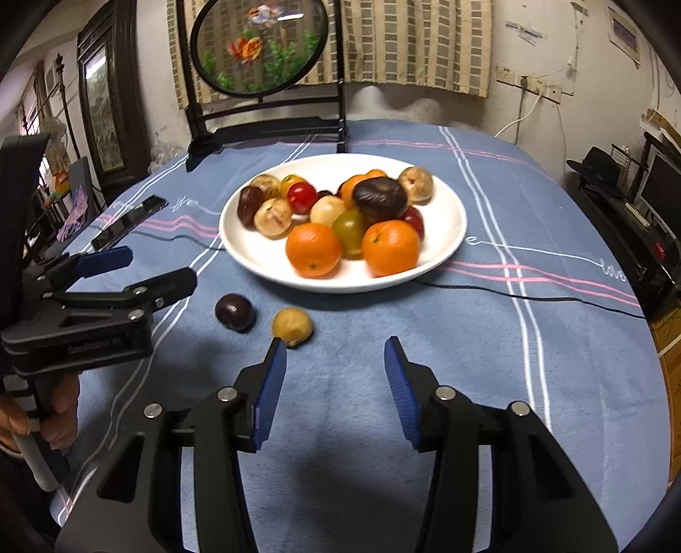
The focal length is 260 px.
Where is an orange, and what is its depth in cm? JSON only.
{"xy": [388, 243], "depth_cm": 18.4}
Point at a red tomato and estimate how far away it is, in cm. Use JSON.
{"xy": [301, 195], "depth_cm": 24.4}
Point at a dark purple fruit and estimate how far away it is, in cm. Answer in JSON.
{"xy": [235, 312], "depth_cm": 18.4}
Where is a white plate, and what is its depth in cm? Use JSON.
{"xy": [263, 256], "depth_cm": 24.2}
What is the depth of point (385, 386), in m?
0.16
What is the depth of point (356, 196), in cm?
19.0
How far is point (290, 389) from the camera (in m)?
0.16
